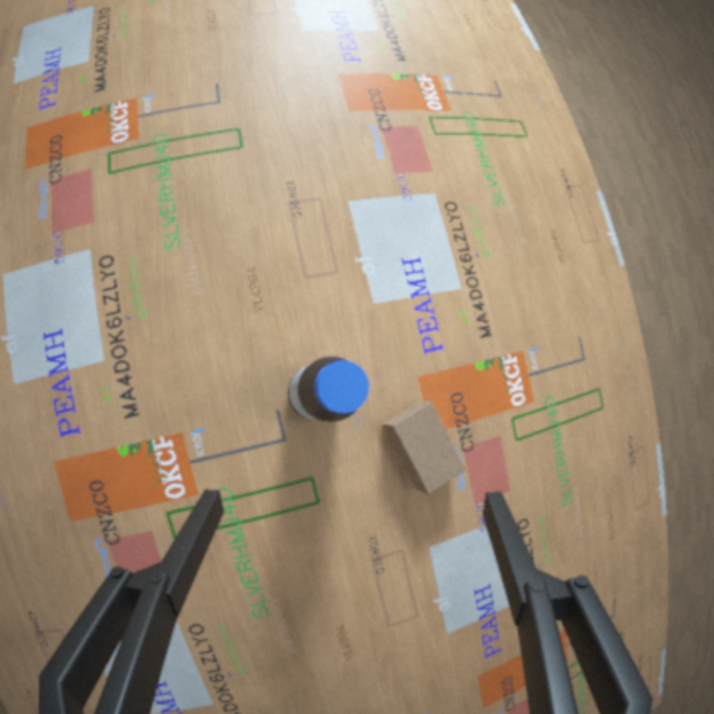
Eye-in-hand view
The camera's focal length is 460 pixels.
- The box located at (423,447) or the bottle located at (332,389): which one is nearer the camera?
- the bottle
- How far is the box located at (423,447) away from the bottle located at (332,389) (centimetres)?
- 12.9 centimetres
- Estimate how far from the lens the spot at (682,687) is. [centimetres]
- 122.7 centimetres
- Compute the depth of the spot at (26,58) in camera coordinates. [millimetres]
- 321 millimetres
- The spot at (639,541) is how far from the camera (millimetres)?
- 441 millimetres
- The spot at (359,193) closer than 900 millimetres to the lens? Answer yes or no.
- yes
